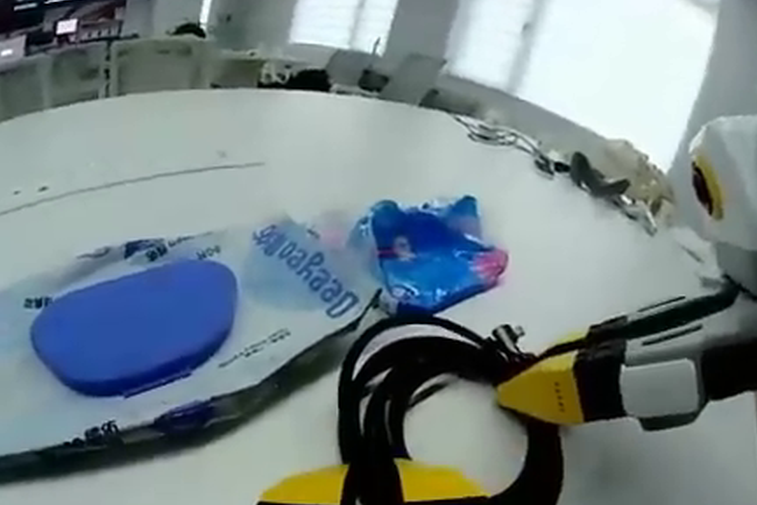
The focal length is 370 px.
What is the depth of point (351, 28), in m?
2.87
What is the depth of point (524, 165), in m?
0.76
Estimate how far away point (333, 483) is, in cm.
9.5
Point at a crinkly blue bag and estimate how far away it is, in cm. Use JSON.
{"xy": [433, 260], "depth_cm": 25.6}
